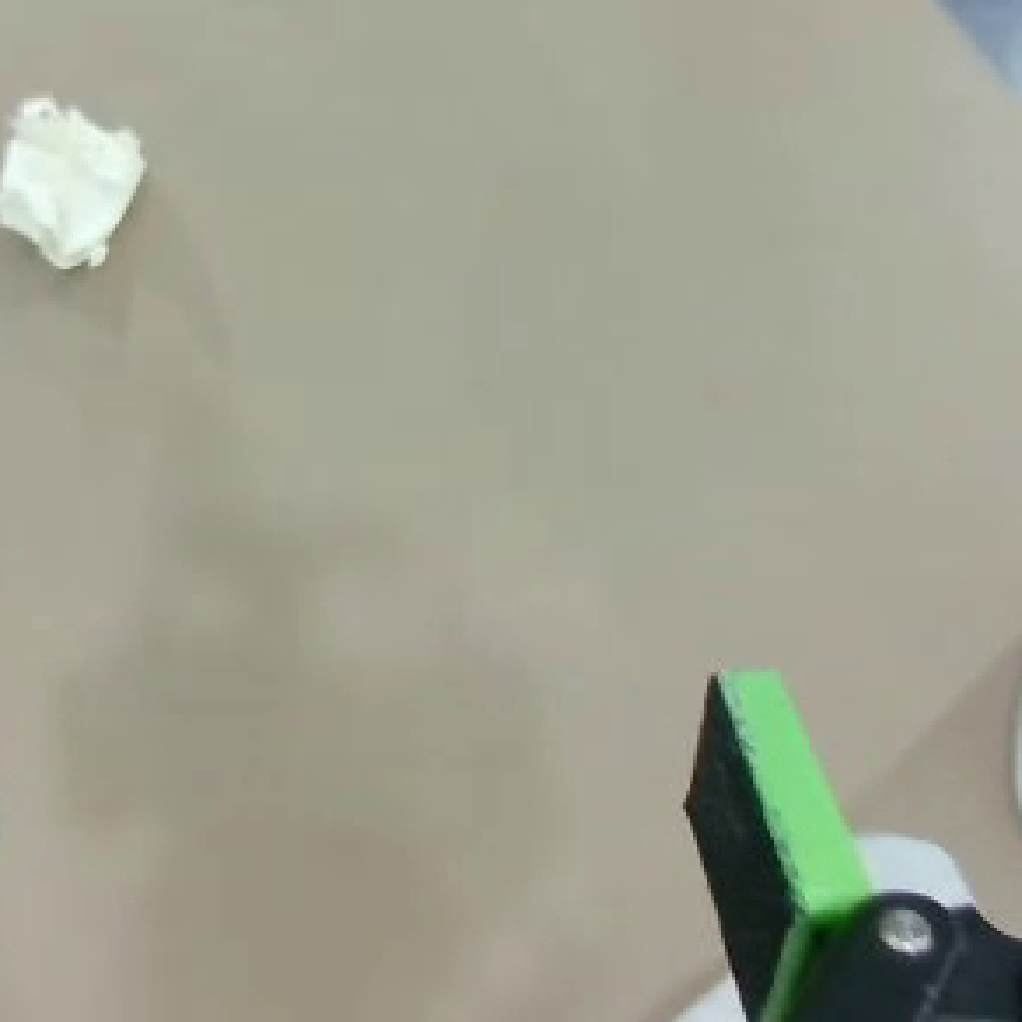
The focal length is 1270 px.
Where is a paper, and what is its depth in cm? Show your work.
Position in the image: (68, 183)
Edges: (39, 249), (87, 121)
Apparent size = sqrt((87 - 39)**2 + (249 - 121)**2) = 137 px
Actual size ~ 5.0 cm
Depth = focal length * actual size / apparent size = 1270 * 5.0 / 137 = 46.4 cm
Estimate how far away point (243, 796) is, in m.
0.42
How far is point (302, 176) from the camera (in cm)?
47.3
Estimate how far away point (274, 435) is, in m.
0.45
